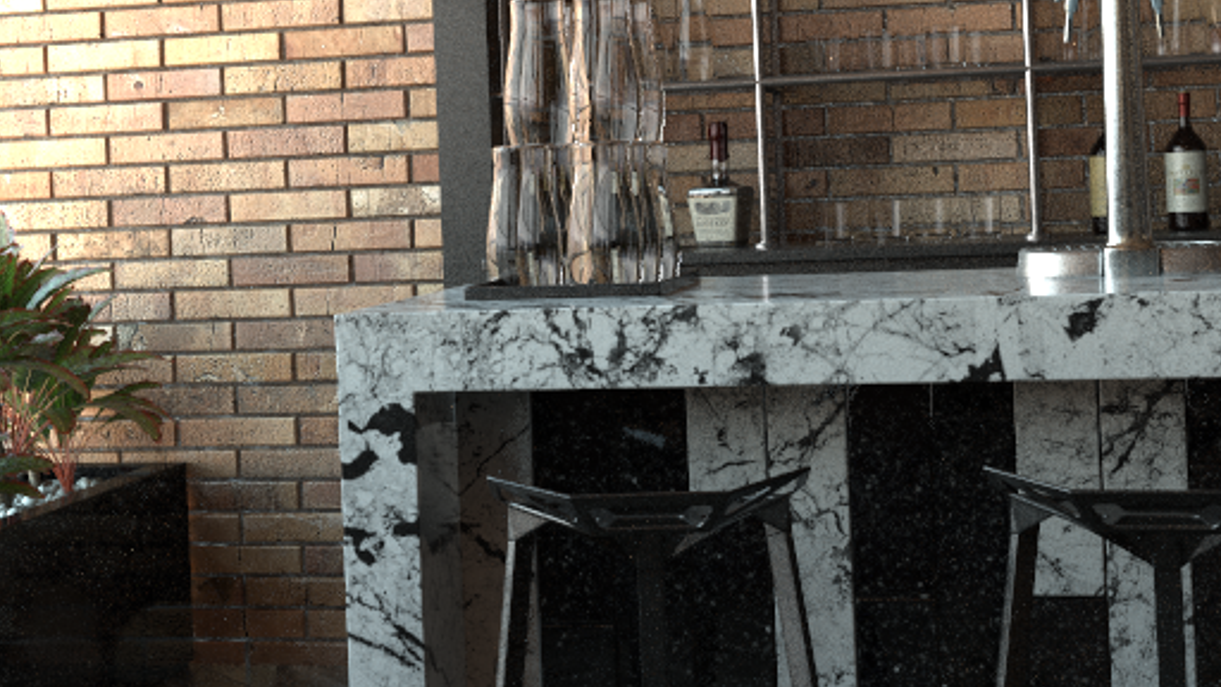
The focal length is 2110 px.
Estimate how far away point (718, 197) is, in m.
4.652
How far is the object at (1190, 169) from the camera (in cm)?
452.6
